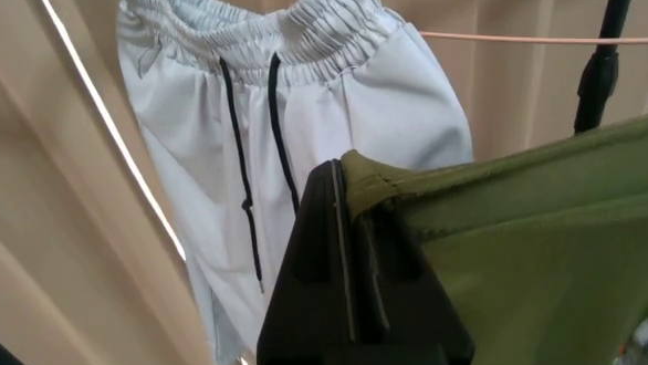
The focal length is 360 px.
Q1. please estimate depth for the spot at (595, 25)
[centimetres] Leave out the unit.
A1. 68.4

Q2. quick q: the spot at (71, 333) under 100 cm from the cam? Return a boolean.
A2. true

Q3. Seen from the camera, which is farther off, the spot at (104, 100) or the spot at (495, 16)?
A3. spot at (495, 16)

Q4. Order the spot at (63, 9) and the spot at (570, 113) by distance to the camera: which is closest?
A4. spot at (63, 9)

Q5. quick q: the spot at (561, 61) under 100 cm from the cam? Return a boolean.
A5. true

